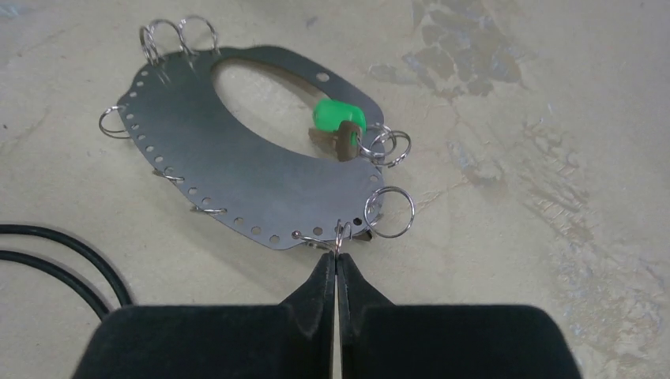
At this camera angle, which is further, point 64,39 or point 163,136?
point 64,39

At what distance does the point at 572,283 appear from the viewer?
23.9cm

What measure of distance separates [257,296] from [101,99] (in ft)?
0.518

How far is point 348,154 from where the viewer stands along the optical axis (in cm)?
20.2

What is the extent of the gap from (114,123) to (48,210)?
6.3 cm

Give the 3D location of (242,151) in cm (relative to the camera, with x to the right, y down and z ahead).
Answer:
(-5.5, -2.4, 19.2)

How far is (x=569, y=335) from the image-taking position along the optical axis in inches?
9.19

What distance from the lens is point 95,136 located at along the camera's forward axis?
21.0cm

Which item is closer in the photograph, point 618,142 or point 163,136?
point 163,136

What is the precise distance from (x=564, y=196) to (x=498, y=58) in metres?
0.112

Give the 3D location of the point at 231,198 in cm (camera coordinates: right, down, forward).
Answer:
(-5.7, 0.2, 17.8)

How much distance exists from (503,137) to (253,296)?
20.3 cm

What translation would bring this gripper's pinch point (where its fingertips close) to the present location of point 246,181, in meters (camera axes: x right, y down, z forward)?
(-0.049, -0.033, 0.035)

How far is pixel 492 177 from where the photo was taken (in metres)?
0.241

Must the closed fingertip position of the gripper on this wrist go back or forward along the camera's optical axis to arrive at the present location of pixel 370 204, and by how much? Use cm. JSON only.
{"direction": "forward", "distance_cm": 3.5}

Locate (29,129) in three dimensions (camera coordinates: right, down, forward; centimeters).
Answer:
(-18.9, -3.9, 20.5)

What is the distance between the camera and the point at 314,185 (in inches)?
7.30

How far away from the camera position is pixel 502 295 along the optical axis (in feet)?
0.757

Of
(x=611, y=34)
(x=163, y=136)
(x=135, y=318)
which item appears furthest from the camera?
(x=611, y=34)

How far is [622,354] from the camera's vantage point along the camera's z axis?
23.6 cm

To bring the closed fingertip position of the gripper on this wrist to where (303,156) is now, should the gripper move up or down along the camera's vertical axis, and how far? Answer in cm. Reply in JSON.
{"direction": "up", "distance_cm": 4.7}

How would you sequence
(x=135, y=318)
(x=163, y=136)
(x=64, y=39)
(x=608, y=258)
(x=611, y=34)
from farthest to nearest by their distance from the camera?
1. (x=611, y=34)
2. (x=608, y=258)
3. (x=64, y=39)
4. (x=163, y=136)
5. (x=135, y=318)

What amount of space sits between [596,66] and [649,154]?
0.079 m

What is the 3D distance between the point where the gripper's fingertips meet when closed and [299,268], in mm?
75

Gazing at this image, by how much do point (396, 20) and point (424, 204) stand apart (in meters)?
0.134

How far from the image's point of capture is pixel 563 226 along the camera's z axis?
24.3 cm
